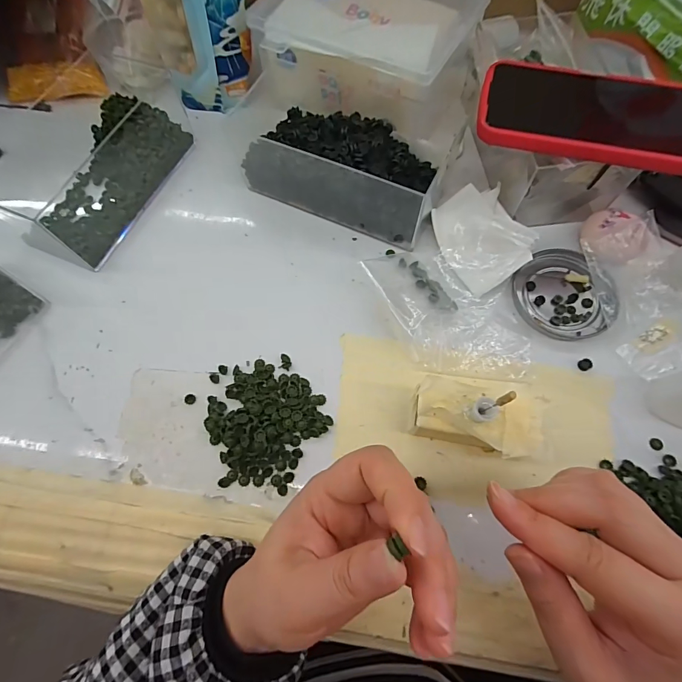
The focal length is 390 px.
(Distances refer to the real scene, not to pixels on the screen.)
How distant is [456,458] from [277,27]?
0.390m

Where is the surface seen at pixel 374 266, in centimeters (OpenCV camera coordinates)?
(2.9, -6.4, 33.5)

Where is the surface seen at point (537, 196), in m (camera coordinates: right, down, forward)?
(0.158, -0.116, 0.311)

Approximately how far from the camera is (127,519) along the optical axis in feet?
0.856

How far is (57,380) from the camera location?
0.309 m

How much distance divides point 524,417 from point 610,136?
469 mm

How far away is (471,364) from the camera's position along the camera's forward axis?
286 mm

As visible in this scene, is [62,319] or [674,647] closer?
[674,647]

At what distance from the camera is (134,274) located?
1.113 feet

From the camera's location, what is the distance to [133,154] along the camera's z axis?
1.206ft

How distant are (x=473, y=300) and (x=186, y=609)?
27.9cm

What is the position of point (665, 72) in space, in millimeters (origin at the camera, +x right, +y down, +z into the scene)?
(296, -245, 354)

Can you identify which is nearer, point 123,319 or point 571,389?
point 571,389

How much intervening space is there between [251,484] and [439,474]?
0.431 ft

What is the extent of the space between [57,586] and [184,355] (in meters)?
0.169

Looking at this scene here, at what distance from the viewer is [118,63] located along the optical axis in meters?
0.405

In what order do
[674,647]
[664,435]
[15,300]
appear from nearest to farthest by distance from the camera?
1. [674,647]
2. [664,435]
3. [15,300]

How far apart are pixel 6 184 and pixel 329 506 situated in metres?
0.486

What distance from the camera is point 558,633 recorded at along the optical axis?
0.165m

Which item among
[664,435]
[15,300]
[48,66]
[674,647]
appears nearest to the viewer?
[674,647]

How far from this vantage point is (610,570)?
152 mm

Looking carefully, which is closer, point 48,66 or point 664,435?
point 664,435

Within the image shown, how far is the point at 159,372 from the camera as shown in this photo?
308mm
